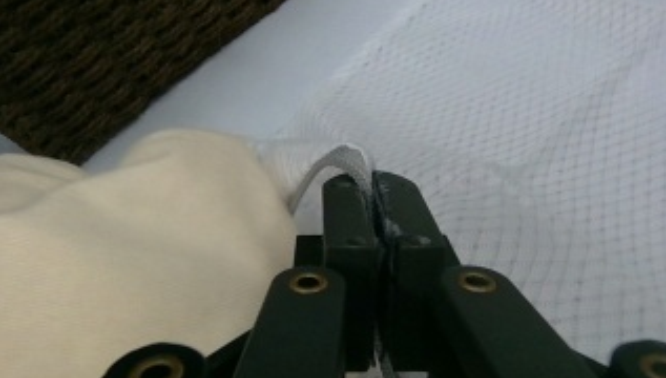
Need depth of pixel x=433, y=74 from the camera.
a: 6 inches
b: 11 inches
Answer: b: 11 inches
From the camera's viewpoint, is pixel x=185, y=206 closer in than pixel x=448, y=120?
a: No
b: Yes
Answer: b: Yes
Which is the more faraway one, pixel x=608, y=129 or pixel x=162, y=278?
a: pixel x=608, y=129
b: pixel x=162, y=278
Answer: a: pixel x=608, y=129
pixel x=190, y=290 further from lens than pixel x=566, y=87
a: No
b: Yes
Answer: a: No
